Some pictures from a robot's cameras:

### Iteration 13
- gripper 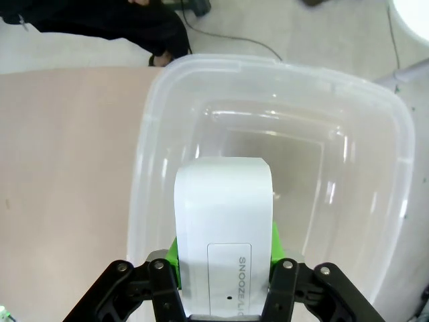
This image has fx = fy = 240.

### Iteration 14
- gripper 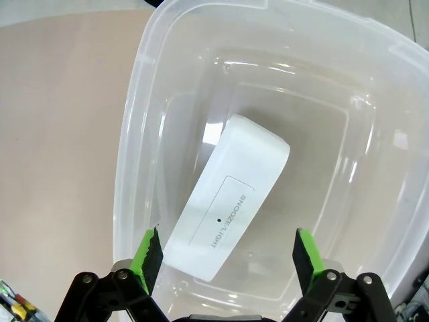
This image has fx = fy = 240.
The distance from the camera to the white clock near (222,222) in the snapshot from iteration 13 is 0.105 m.
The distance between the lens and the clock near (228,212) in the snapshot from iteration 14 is 0.166 m.
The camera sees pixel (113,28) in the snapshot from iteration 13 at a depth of 0.466 m.
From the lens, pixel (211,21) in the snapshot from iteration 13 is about 1.117 m away.
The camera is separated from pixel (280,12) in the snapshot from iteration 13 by 1.061 m.
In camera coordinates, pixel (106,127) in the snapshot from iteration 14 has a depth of 0.245 m.
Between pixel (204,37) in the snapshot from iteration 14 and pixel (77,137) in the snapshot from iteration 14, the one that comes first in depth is pixel (204,37) in the snapshot from iteration 14.
